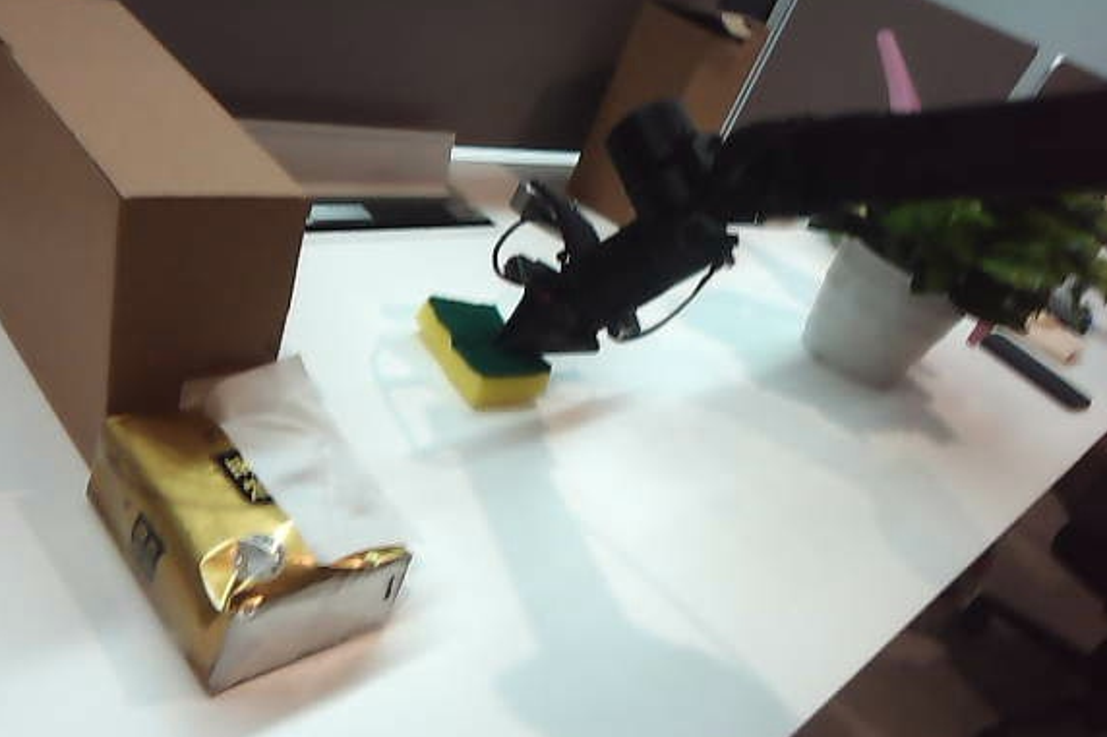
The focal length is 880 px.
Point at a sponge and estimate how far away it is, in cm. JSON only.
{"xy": [482, 356], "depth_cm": 66.3}
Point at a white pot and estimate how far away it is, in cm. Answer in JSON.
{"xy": [877, 308], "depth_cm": 91.4}
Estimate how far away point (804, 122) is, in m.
0.52
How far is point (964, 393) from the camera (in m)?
1.07
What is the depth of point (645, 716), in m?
0.49
